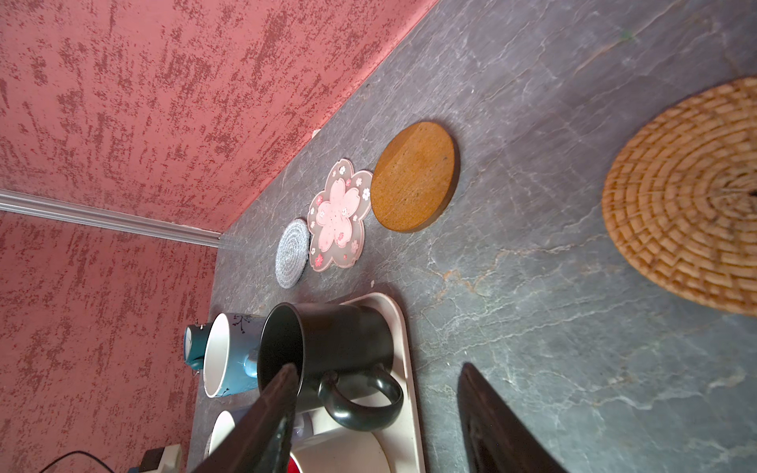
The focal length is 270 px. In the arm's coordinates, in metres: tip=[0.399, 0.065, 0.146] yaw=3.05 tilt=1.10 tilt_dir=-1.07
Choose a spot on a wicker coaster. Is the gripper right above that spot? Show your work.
Wicker coaster: pixel (688, 196)
Where the gripper would land: (520, 364)
Error right in the picture: about 0.097 m
Error up in the picture: about 0.079 m
Picture right, in the arm's axes = (cos(yaw), sin(yaw)) = (cos(3.05), sin(3.05)) = (-0.996, 0.091)
Picture up, in the arm's axes = (-sin(yaw), cos(yaw)) = (-0.091, -0.996)
Move = error right * picture right + error up * picture up = 0.097 * (-0.996, 0.091) + 0.079 * (-0.091, -0.996) = (-0.104, -0.070) m
Goal = tip + move = (0.399, 0.065) + (-0.104, -0.070) = (0.295, -0.005) m
Length of the move = sqrt((-0.104)^2 + (-0.070)^2) = 0.125 m
Lined up (within 0.02 m)? 0.125 >= 0.02, so no
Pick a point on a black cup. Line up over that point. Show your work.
Black cup: pixel (340, 347)
Where the gripper would land: (520, 364)
Error right in the picture: about -0.110 m
Error up in the picture: about 0.008 m
Picture right, in the arm's axes = (cos(yaw), sin(yaw)) = (cos(3.05), sin(3.05)) = (-0.996, 0.091)
Picture up, in the arm's axes = (-sin(yaw), cos(yaw)) = (-0.091, -0.996)
Move = error right * picture right + error up * picture up = -0.110 * (-0.996, 0.091) + 0.008 * (-0.091, -0.996) = (0.109, -0.018) m
Goal = tip + move = (0.399, 0.065) + (0.109, -0.018) = (0.508, 0.047) m
Length of the move = sqrt(0.109^2 + (-0.018)^2) = 0.110 m
Lined up already (within 0.02 m)? 0.110 >= 0.02, so no
